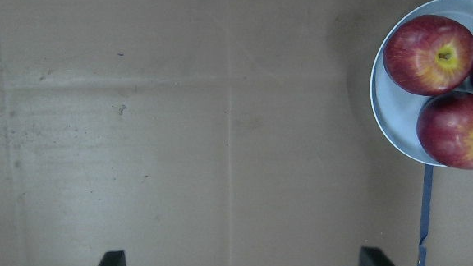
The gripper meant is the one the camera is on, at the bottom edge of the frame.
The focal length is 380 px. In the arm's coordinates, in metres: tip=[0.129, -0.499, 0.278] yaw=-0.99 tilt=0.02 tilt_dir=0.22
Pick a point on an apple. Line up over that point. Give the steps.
Apple: at (428, 54)
Going straight down, the gripper lands at: (222, 152)
Error right in the image ≈ 0.191 m
Error up in the image ≈ 0.100 m
Image right, in the arm's axes = (cos(yaw), sin(yaw)) = (cos(-0.99), sin(-0.99)) = (0.549, -0.836)
Image up, in the arm's axes = (-sin(yaw), cos(yaw)) = (0.836, 0.549)
Move = error right · image right + error up · image up = 0.191 · (0.549, -0.836) + 0.100 · (0.836, 0.549) = (0.188, -0.105) m
New position = tip + move = (0.129, -0.499) + (0.188, -0.105) = (0.317, -0.604) m
Distance to move = √(0.188² + (-0.105)²) = 0.215 m
Lined up before the move (within 0.02 m)? 0.215 ≥ 0.02, so no
